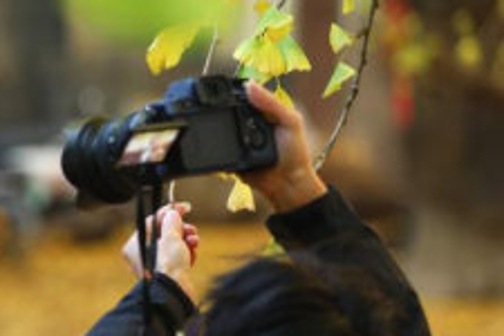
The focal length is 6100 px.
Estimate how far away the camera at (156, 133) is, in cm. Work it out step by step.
Edges: (61, 168), (267, 118)
Real span ~ 21.3 cm
Apparent span = sqrt((267 - 61)**2 + (168 - 118)**2) = 212 px
Depth = focal length * real span / apparent span = 6100 * 21.3 / 212 = 612.9 cm
